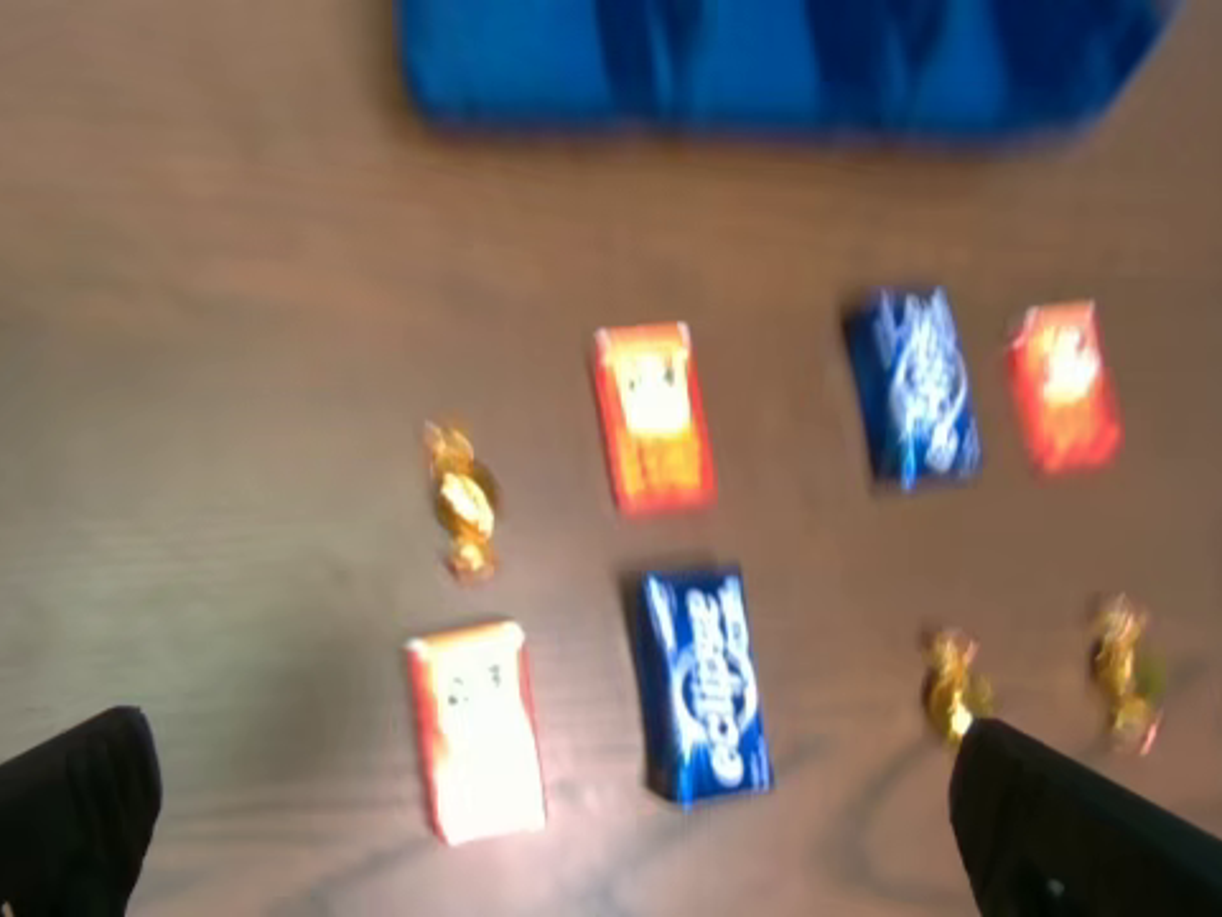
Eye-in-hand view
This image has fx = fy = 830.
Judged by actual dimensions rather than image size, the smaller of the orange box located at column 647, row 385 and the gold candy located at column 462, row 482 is the gold candy.
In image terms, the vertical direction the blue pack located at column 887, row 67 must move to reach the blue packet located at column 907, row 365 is down.
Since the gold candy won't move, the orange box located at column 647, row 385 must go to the left in the image to meet it.
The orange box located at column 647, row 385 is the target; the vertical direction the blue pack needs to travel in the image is down.
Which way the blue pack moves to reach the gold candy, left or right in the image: left.
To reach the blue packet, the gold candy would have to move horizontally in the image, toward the right.
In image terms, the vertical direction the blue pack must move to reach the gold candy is down.
